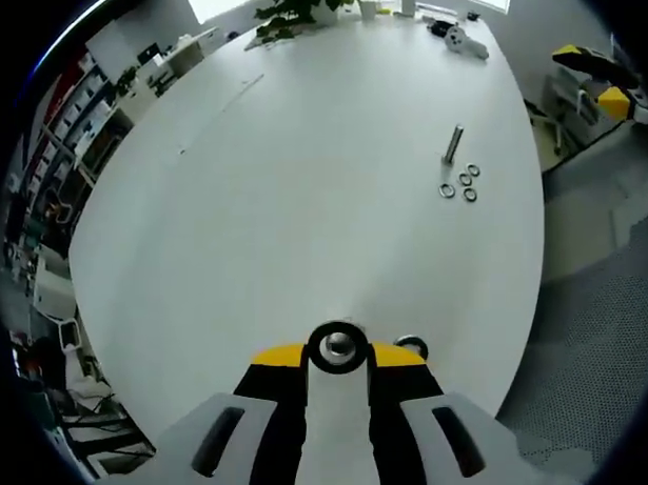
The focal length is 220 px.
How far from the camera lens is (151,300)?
0.799ft

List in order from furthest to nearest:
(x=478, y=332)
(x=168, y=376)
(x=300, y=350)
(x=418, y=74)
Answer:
(x=418, y=74) > (x=168, y=376) > (x=478, y=332) > (x=300, y=350)

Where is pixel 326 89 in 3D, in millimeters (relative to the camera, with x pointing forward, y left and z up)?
(323, 0, 266)

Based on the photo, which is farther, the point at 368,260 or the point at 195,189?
the point at 195,189

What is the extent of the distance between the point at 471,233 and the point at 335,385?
0.671ft

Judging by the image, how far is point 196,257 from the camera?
9.83 inches

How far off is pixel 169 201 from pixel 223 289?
7.94 inches

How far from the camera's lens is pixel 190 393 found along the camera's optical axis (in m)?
0.19

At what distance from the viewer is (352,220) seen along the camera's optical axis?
0.23 m

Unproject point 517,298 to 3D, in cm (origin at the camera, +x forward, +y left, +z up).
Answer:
(16.3, -20.3, -5.8)

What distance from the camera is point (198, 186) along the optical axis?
29.3cm

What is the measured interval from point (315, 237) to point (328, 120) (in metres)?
0.18

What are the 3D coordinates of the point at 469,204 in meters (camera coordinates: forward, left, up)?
(0.209, -0.162, 0.043)

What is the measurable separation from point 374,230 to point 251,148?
0.711 feet

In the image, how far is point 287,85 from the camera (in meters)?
0.35

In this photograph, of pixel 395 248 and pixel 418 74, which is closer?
pixel 395 248

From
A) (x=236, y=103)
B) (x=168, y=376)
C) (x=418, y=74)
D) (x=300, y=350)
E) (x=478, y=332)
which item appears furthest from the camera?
(x=236, y=103)

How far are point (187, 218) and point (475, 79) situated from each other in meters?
0.61

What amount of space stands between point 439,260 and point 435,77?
1.219 feet

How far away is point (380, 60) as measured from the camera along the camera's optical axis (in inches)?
13.71

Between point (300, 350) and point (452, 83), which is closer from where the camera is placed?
point (300, 350)

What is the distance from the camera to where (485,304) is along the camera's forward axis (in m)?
0.17

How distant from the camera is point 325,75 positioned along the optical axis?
34.7 cm
